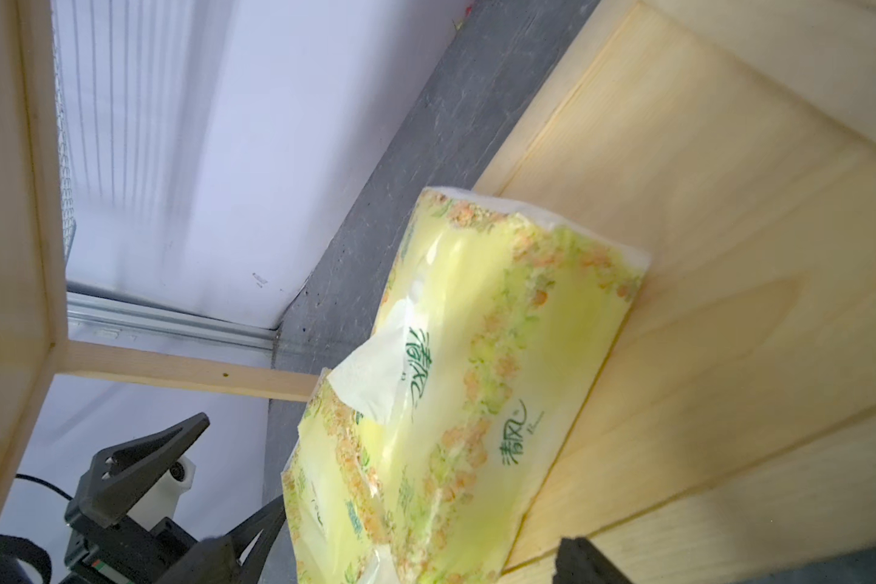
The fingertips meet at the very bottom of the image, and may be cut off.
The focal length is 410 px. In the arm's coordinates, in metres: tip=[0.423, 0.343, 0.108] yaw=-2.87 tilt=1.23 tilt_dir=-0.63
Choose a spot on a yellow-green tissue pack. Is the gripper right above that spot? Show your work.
Yellow-green tissue pack: pixel (457, 396)
Where the gripper would land: (609, 551)
Error right in the image ≈ -0.015 m
Error up in the image ≈ 0.045 m
Image right, in the arm's axes = (cos(yaw), sin(yaw)) = (cos(-2.87), sin(-2.87)) = (-0.963, -0.268)
Image up, in the arm's axes = (-sin(yaw), cos(yaw)) = (0.268, -0.963)
Move = error right · image right + error up · image up = -0.015 · (-0.963, -0.268) + 0.045 · (0.268, -0.963) = (0.027, -0.039) m
Target = tip + move = (0.423, 0.343) + (0.027, -0.039) = (0.450, 0.304) m
Distance to move = √(0.027² + (-0.039)²) = 0.047 m
Lined up (within 0.02 m)? 0.047 ≥ 0.02, so no
